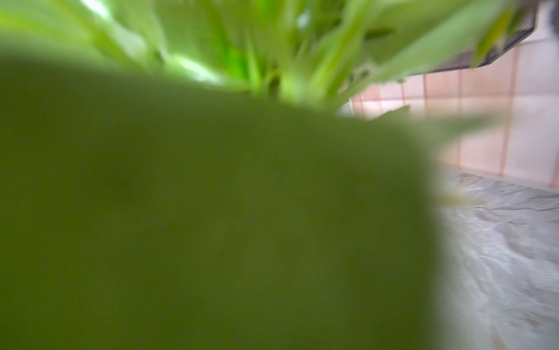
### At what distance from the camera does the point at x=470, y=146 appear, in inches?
roughly 17.2 inches

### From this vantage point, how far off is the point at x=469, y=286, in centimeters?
roughly 28.5 centimeters

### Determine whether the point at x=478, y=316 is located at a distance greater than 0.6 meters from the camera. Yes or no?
no

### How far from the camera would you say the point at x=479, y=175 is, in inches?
roughly 16.5 inches

